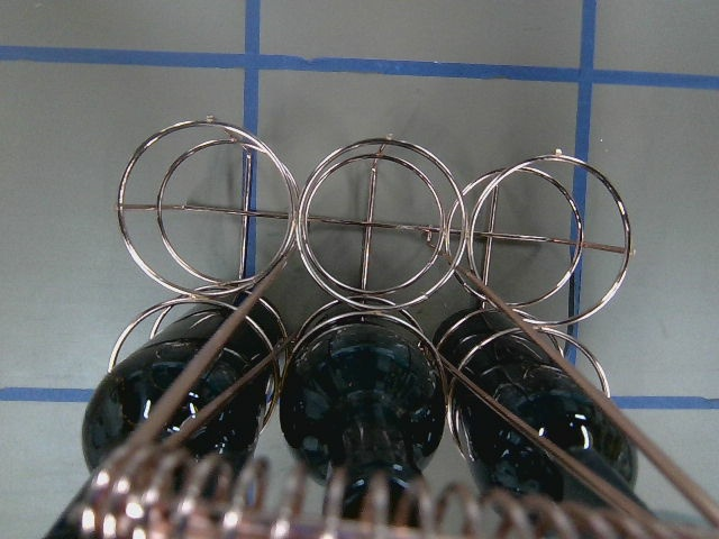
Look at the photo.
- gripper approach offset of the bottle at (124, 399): 2.0 in
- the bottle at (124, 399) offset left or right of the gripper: left 4.3 in
